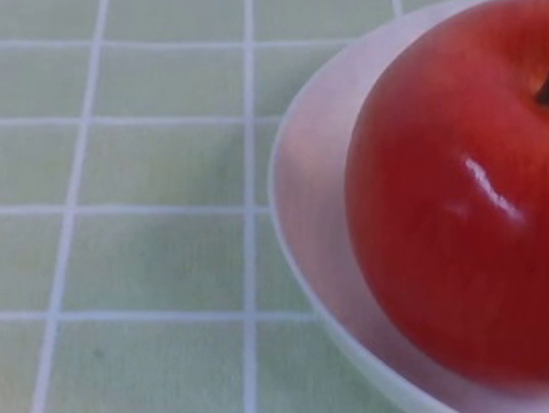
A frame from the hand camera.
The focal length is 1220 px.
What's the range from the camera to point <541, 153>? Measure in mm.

around 233mm

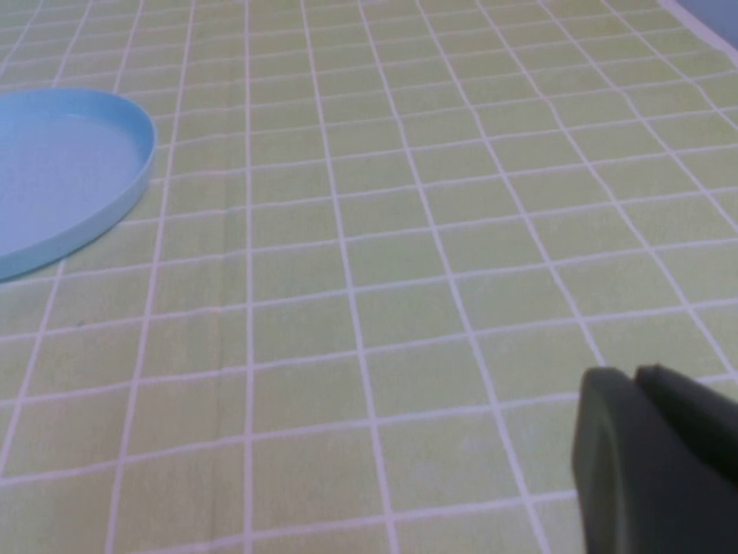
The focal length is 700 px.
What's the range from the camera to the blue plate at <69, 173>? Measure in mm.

around 435mm

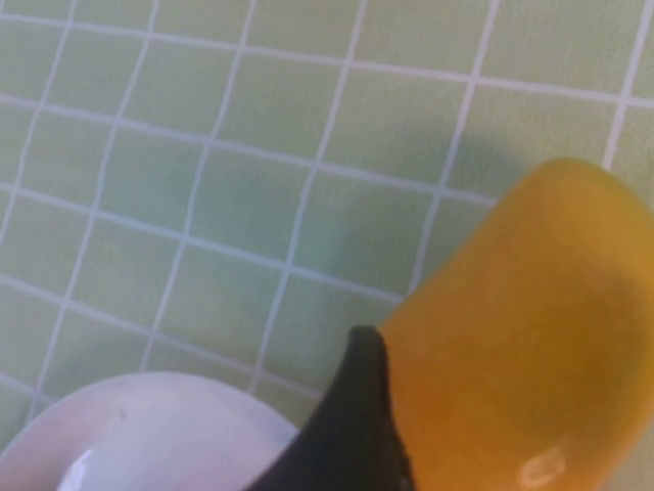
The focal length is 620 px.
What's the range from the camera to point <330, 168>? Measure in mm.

around 254mm

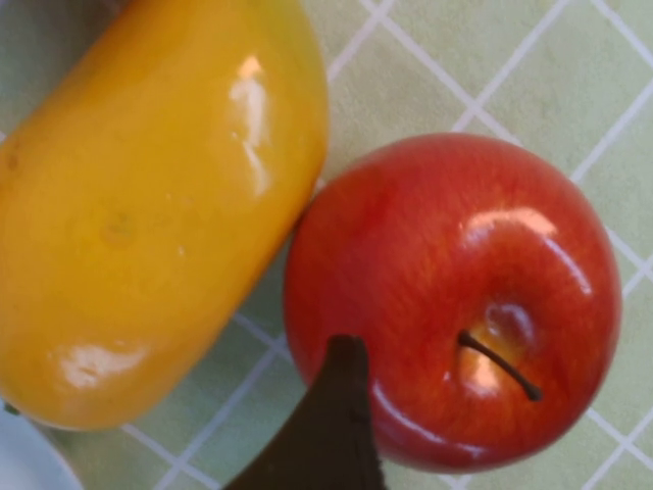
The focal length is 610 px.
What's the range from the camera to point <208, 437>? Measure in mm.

around 192mm

